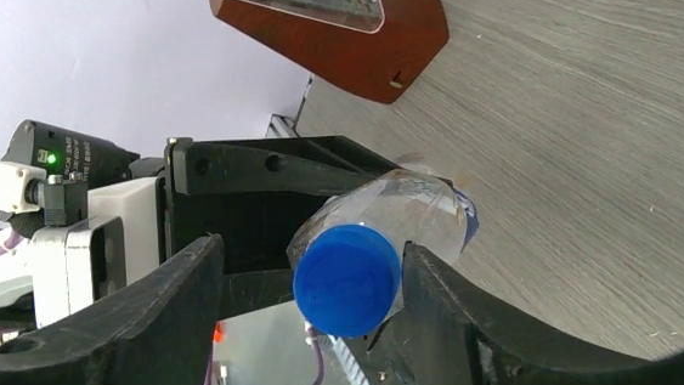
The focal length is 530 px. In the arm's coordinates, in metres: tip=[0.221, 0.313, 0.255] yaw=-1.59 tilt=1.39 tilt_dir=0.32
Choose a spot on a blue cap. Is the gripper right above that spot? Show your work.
Blue cap: at (348, 269)
Where the gripper would land: (311, 250)
Error right in the picture ≈ 0.007 m
Error up in the picture ≈ -0.006 m
Picture right, in the arm's axes = (cos(yaw), sin(yaw)) = (cos(-1.59), sin(-1.59)) = (-0.019, -1.000)
Picture up, in the arm's axes = (-sin(yaw), cos(yaw)) = (1.000, -0.019)
Move = error right × picture right + error up × picture up = 0.007 × (-0.019, -1.000) + (-0.006) × (1.000, -0.019) = (-0.006, -0.007) m
Goal = tip + move = (0.221, 0.313) + (-0.006, -0.007) = (0.215, 0.306) m
Length of the move = √((-0.006)² + (-0.007)²) = 0.009 m
Lined up (within 0.02 m)? 0.009 < 0.02, so yes
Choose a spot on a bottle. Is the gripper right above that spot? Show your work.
Bottle: at (405, 208)
Where the gripper would land: (311, 250)
Error right in the picture ≈ -0.032 m, ignoring height (the point only appears right of the landing spot because of the viewpoint)
Error up in the picture ≈ 0.029 m
Picture right, in the arm's axes = (cos(yaw), sin(yaw)) = (cos(-1.59), sin(-1.59)) = (-0.019, -1.000)
Picture up, in the arm's axes = (-sin(yaw), cos(yaw)) = (1.000, -0.019)
Move = error right × picture right + error up × picture up = -0.032 × (-0.019, -1.000) + 0.029 × (1.000, -0.019) = (0.030, 0.031) m
Goal = tip + move = (0.221, 0.313) + (0.030, 0.031) = (0.251, 0.344) m
Length of the move = √(0.030² + 0.031²) = 0.043 m
Lined up (within 0.02 m)? 0.043 ≥ 0.02, so no
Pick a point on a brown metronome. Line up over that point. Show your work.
Brown metronome: at (348, 18)
Where the gripper would land: (311, 250)
Error right in the picture ≈ -0.190 m, ignoring height (the point only appears right of the landing spot because of the viewpoint)
Error up in the picture ≈ 0.245 m
Picture right, in the arm's axes = (cos(yaw), sin(yaw)) = (cos(-1.59), sin(-1.59)) = (-0.019, -1.000)
Picture up, in the arm's axes = (-sin(yaw), cos(yaw)) = (1.000, -0.019)
Move = error right × picture right + error up × picture up = -0.190 × (-0.019, -1.000) + 0.245 × (1.000, -0.019) = (0.249, 0.185) m
Goal = tip + move = (0.221, 0.313) + (0.249, 0.185) = (0.470, 0.498) m
Length of the move = √(0.249² + 0.185²) = 0.310 m
Already lined up (within 0.02 m)? 0.310 ≥ 0.02, so no
